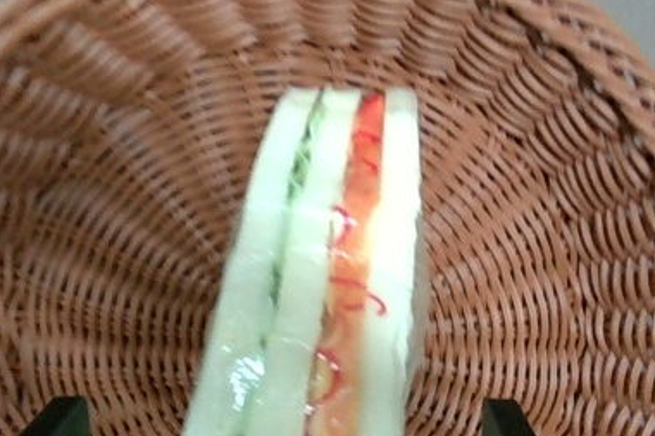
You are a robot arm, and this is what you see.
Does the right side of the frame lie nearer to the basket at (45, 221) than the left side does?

no

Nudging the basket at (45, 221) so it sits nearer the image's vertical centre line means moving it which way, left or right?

right

